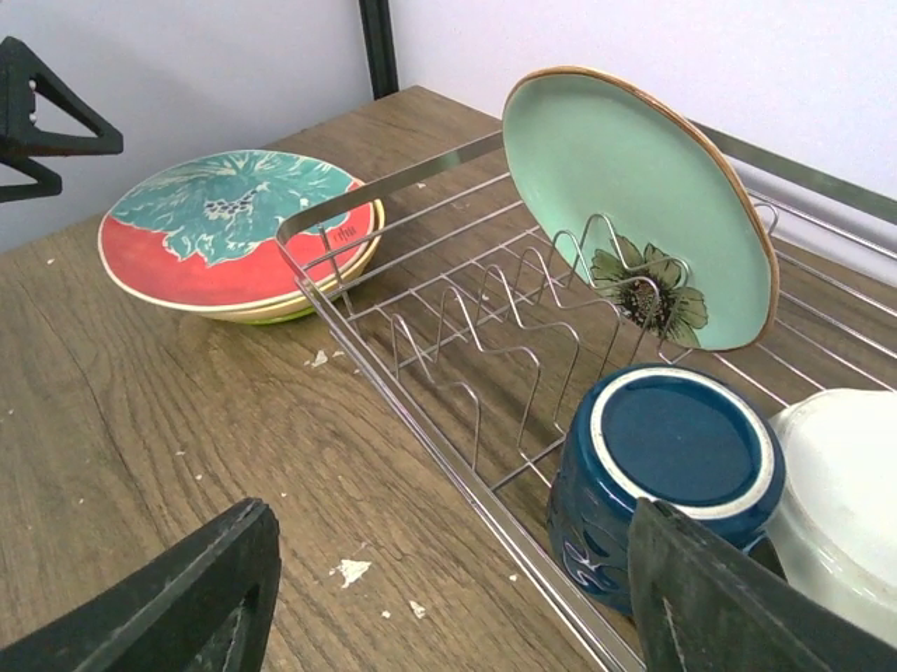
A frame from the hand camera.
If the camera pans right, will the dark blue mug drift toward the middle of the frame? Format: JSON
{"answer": "yes"}
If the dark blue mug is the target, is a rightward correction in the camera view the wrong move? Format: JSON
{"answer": "no"}
